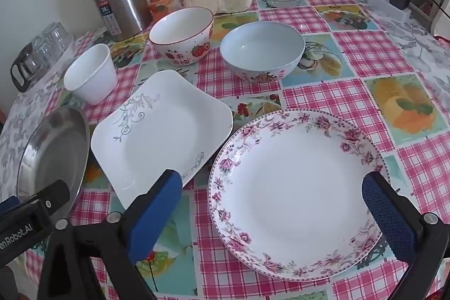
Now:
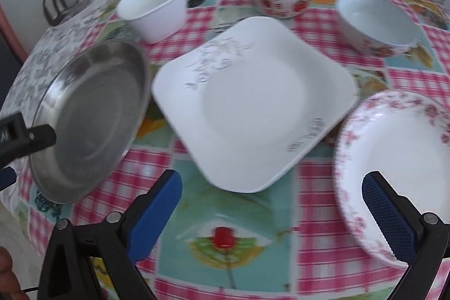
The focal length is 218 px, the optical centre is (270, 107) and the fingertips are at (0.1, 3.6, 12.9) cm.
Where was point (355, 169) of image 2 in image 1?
[235, 192]
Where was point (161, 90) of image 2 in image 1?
[96, 146]
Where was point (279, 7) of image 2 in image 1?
[180, 57]
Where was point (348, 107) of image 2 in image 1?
[225, 138]
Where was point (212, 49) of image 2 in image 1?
[130, 106]
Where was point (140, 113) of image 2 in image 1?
[85, 164]
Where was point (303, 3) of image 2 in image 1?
[201, 48]
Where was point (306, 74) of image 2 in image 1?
[198, 114]
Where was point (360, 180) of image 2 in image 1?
[241, 201]
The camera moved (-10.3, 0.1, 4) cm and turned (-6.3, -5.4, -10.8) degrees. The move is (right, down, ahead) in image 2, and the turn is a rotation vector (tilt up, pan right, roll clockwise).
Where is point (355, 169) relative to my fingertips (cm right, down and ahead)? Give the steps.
Same point in image 1: (235, 192)
Lens distortion: too large to triangulate
Depth ≈ 18.1 cm
Right of the camera ≈ 7.7 cm
Down from the camera ≈ 5.6 cm
From the fingertips = (right, down, depth) − fingertips = (7.7, 5.6, 18.1) − (0.1, 3.6, 12.9) = (7.6, 2.0, 5.2) cm
Between the fingers? no
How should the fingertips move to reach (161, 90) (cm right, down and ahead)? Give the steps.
Same point in image 1: (96, 146)
Lens distortion: too large to triangulate
Depth ≈ 20.3 cm
Right of the camera ≈ -11.1 cm
Down from the camera ≈ -1.7 cm
From the fingertips = (right, down, depth) − fingertips = (-11.1, -1.7, 20.3) − (0.1, 3.6, 12.9) = (-11.2, -5.3, 7.4) cm
Between the fingers? no
